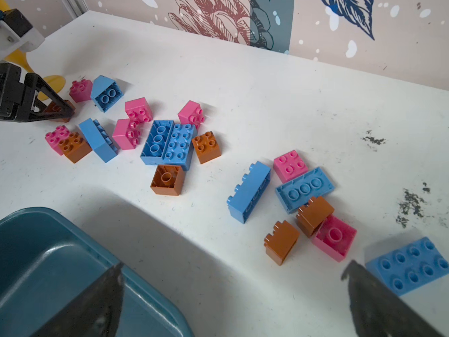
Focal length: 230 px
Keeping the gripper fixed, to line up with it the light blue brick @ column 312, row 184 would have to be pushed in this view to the left.
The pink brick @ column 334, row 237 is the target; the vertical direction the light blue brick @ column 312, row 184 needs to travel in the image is down.
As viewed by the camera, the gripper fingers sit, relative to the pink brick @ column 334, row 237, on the left.
